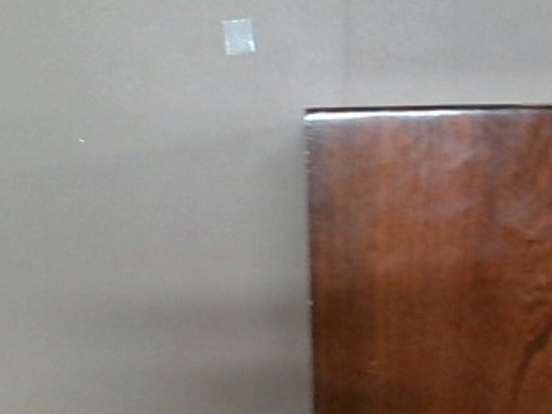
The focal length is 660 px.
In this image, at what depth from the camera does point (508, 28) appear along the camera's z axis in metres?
0.57

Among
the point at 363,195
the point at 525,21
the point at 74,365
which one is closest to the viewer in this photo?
the point at 363,195

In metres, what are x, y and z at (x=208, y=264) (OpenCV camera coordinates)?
(-0.060, 0.052, 0.600)

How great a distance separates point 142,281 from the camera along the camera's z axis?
0.60m

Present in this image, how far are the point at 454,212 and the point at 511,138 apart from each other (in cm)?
5.4

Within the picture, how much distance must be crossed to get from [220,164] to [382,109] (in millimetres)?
241

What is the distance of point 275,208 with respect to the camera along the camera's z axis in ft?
1.95

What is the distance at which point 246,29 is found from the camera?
0.58 meters

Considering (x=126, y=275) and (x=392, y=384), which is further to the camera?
(x=126, y=275)

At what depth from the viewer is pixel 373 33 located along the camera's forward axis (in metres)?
0.58

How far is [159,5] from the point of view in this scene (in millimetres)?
582

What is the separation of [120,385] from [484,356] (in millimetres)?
359

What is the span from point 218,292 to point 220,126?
148mm

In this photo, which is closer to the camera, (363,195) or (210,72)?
(363,195)

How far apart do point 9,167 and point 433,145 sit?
39.6 cm

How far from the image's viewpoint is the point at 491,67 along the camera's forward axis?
1.885 feet

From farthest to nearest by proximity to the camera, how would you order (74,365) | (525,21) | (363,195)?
(74,365) > (525,21) > (363,195)

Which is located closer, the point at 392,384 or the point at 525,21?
the point at 392,384

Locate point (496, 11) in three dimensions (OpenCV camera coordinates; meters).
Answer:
(0.193, -0.172, 0.570)

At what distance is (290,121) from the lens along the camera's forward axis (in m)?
0.59

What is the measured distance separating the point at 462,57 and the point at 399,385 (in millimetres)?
316

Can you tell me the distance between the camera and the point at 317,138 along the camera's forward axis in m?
0.38

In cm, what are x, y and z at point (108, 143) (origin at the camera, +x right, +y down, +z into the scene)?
(-14.8, -5.6, 59.4)
